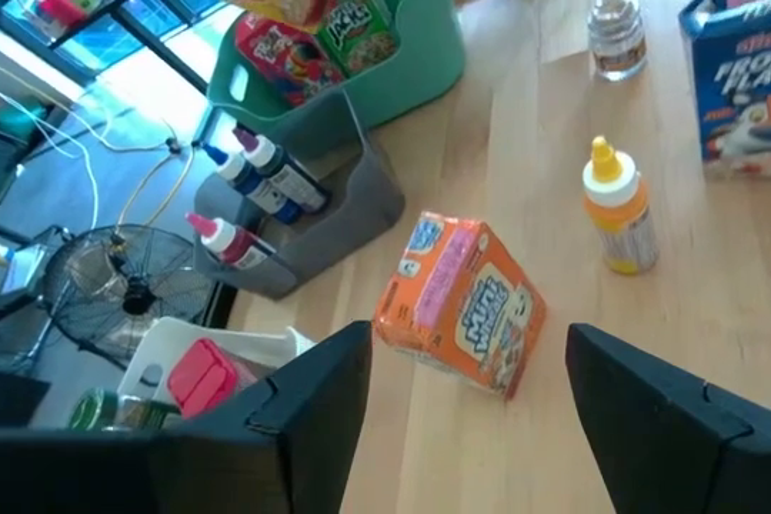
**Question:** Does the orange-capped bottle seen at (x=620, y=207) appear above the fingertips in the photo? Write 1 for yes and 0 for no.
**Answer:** 1

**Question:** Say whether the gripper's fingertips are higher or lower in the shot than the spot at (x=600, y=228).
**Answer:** lower

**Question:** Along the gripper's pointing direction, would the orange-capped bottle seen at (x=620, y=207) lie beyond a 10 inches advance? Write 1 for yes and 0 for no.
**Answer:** 0

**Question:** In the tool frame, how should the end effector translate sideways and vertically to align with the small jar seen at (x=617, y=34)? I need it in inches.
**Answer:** right by 5.5 inches and up by 3.9 inches

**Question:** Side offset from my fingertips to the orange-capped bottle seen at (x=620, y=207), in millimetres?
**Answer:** right by 95 millimetres

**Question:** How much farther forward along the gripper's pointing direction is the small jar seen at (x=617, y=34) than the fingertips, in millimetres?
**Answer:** 304 millimetres

